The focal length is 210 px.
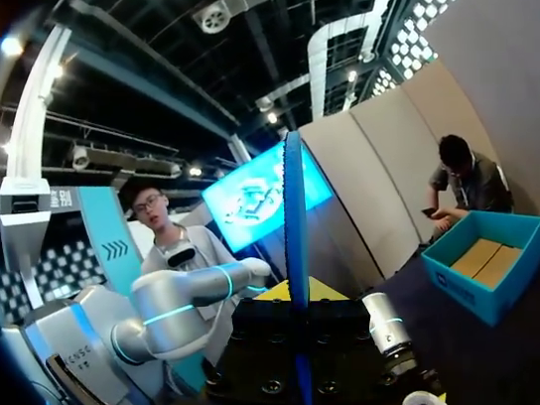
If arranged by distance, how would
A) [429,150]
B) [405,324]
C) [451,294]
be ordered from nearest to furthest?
1. [451,294]
2. [405,324]
3. [429,150]

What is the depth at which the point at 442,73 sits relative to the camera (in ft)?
3.94

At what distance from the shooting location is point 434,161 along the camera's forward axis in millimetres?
1799

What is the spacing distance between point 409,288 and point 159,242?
1.13 m

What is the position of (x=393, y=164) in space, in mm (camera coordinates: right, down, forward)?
(1300, -413, 1918)

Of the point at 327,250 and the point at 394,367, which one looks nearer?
the point at 394,367

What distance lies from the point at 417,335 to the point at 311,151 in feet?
5.57

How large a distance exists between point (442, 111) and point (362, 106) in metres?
0.91

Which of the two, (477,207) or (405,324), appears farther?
(477,207)

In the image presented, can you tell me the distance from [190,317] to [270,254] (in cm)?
191.5

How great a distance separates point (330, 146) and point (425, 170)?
3.780 feet

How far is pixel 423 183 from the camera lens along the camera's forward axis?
6.064 ft

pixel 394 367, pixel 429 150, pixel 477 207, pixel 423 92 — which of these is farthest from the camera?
pixel 429 150

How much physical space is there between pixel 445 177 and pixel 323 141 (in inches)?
45.63

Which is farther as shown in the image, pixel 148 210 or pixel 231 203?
pixel 231 203

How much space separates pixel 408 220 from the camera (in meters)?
1.90

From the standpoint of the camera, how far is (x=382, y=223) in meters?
1.86

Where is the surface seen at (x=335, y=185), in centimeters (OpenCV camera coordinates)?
(59.5, -16.1, 185.6)

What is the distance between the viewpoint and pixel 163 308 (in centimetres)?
32.1

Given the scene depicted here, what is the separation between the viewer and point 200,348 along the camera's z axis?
0.32 metres

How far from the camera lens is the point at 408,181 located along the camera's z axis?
6.203 feet

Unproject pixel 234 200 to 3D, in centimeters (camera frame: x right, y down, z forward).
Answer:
(-31.9, -2.2, 187.3)

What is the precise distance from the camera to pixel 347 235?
1.83m
